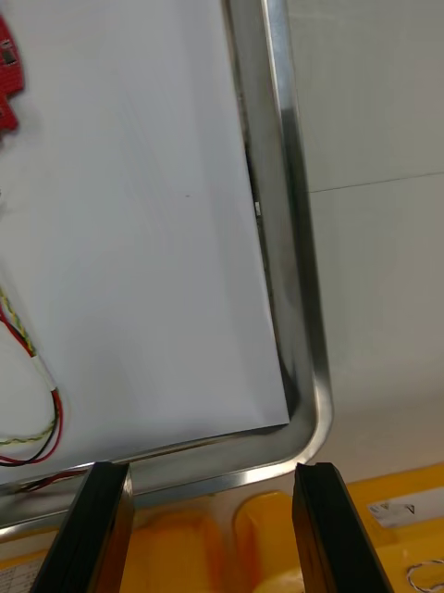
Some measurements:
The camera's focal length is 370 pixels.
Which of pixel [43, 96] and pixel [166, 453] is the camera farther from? pixel [166, 453]
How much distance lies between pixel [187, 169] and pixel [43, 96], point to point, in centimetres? 8.2
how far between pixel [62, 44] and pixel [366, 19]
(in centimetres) 16.5
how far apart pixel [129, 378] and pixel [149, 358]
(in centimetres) 1.8
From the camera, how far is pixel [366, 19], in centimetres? 20.1
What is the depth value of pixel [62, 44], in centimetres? 18.4
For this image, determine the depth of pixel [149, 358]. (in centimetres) 22.3
